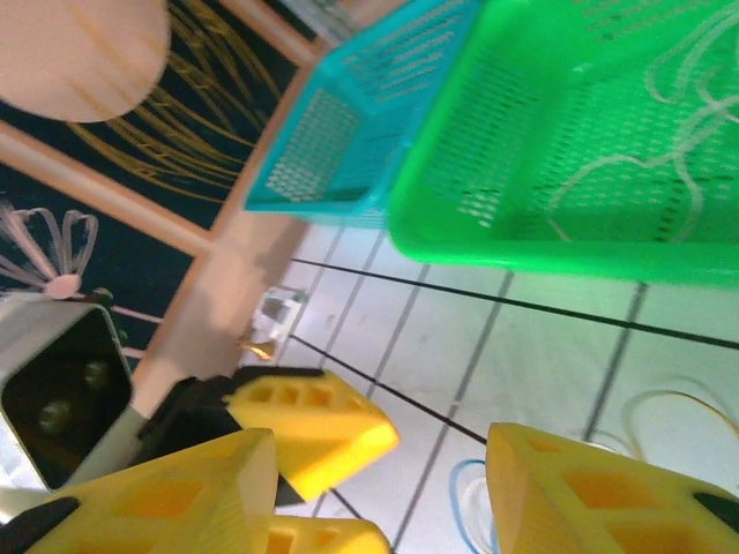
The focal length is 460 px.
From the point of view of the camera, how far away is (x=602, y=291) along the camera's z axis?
0.290 meters

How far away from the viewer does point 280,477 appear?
18.3cm

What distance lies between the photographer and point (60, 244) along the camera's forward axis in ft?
1.961

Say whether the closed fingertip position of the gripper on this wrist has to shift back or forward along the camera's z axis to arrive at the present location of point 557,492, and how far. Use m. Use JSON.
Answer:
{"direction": "back", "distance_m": 0.029}

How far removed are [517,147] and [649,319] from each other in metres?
0.182

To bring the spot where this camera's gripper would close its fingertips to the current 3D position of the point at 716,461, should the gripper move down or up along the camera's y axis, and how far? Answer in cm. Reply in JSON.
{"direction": "down", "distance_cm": 4.9}

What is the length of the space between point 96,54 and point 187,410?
0.617m

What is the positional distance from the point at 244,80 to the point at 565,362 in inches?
24.84

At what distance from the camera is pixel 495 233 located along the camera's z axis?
36.8 cm

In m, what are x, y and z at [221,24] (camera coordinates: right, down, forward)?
(-0.219, -0.381, 0.669)

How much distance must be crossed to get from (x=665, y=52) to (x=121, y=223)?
2.112 feet

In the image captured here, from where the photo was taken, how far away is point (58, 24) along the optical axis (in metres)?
0.571

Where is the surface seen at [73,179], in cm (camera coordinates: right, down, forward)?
(-39.1, -13.5, 59.7)

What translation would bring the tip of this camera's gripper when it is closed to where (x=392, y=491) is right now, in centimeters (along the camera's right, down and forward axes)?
(1.5, 12.6, 25.5)

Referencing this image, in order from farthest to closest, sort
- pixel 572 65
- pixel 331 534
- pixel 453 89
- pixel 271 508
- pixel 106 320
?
pixel 572 65, pixel 453 89, pixel 106 320, pixel 331 534, pixel 271 508

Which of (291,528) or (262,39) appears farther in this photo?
(262,39)

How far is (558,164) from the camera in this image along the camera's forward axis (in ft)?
1.178

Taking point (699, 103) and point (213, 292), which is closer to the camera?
point (699, 103)

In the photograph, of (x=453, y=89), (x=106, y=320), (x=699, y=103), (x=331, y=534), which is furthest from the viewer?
(x=453, y=89)

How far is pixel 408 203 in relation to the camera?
33.8 centimetres

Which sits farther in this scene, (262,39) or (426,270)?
(262,39)

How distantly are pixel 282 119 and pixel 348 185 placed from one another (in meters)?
0.193

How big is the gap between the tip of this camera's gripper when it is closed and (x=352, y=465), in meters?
0.088

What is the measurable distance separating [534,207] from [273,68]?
535 mm

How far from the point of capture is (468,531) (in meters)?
0.287

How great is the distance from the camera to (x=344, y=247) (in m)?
0.580

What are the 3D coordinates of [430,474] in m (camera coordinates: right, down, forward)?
(0.044, 0.140, 0.329)
